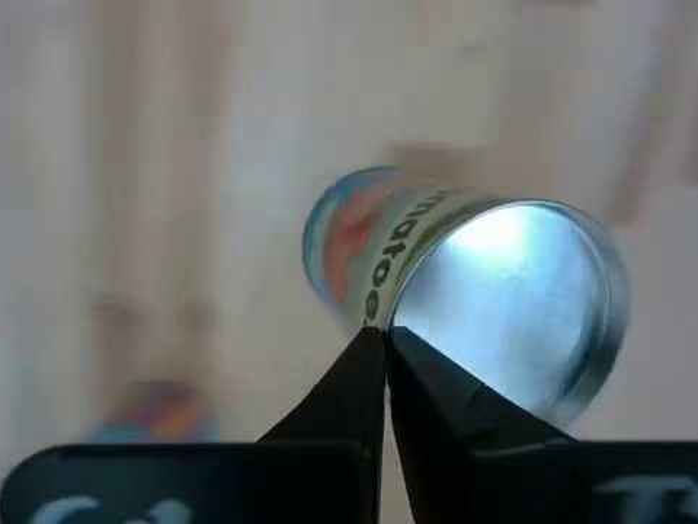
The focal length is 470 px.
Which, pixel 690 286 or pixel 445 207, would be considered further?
pixel 690 286

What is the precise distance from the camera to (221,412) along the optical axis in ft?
0.968

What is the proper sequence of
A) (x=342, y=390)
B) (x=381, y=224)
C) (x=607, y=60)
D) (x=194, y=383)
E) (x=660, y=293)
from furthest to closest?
(x=194, y=383), (x=660, y=293), (x=607, y=60), (x=381, y=224), (x=342, y=390)

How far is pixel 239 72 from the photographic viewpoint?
0.250 m

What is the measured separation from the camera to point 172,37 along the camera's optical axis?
249 mm

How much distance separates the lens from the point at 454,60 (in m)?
0.240

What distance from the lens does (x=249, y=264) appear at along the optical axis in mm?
273

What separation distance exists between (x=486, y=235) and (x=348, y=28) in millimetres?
164

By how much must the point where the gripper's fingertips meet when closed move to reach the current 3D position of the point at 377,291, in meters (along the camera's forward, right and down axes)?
(0.014, -0.001, -0.012)

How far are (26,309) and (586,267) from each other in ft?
1.034

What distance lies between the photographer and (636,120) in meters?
0.238

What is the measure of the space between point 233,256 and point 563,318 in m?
0.189

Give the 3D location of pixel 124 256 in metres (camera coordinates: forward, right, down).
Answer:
(0.278, -0.134, -0.003)

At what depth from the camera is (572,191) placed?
0.815ft

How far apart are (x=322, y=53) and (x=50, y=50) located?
15.2cm

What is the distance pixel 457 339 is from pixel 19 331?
11.54 inches

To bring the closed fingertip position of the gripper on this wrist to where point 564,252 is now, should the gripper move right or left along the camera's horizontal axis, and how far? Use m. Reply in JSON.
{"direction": "right", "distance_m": 0.051}

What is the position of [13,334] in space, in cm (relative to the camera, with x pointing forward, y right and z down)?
(29.6, -21.6, 4.6)

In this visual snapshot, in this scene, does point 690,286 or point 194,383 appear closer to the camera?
point 690,286

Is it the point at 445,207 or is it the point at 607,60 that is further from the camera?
the point at 607,60

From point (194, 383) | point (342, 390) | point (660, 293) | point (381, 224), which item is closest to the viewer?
point (342, 390)

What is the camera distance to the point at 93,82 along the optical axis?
0.258m

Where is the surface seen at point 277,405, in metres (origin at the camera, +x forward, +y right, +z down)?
(0.290, -0.045, 0.089)

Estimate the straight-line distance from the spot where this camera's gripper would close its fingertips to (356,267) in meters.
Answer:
0.039

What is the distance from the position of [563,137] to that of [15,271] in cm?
32.8

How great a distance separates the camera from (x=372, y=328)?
0.104m

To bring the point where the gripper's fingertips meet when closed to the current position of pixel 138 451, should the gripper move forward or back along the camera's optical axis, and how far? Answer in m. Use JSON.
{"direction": "back", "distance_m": 0.075}
